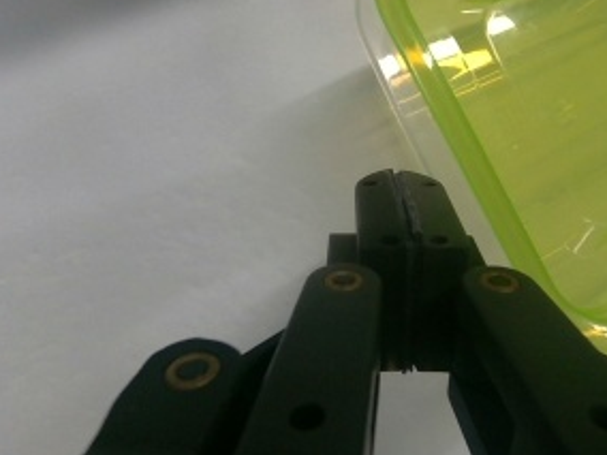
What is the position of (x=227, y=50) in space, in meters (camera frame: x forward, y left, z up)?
(0.143, 0.022, 0.053)

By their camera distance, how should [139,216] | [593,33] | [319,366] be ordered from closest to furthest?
1. [319,366]
2. [139,216]
3. [593,33]

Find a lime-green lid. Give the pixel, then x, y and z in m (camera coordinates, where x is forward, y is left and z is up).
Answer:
(597, 127), at (0.156, -0.107, 0.037)

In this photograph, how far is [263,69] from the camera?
143 millimetres

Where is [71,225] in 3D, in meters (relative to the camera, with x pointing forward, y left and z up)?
(0.129, 0.060, 0.001)

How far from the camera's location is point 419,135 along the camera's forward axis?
146mm

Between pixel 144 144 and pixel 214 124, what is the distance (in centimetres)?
2.0

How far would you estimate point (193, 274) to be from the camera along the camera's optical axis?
0.131 metres

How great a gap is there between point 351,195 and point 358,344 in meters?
0.082

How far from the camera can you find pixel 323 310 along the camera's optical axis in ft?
0.231

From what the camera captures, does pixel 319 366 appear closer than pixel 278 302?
Yes

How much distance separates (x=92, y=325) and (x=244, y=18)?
98 mm

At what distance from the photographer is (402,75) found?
0.490ft

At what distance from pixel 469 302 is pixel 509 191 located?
3.49 inches

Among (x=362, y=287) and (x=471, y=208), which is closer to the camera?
(x=362, y=287)

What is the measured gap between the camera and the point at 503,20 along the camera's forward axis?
0.158 meters

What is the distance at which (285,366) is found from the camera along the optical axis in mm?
60

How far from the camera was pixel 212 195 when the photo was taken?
0.135m
